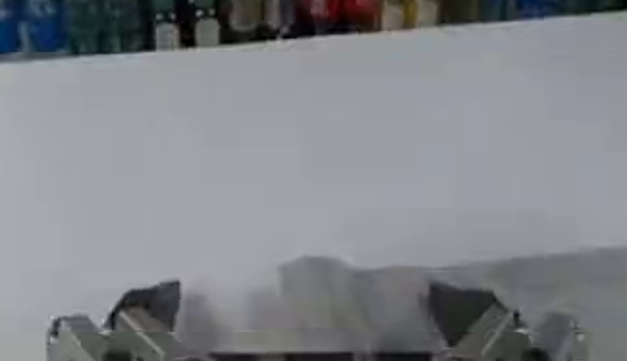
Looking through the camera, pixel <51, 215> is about 262 millimeters away.
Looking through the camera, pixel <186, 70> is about 365 millimeters away.
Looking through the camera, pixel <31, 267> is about 238 millimeters away.
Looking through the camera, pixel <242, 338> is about 219 millimeters away.
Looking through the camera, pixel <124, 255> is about 247 millimeters away.
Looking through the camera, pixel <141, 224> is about 260 millimeters away.
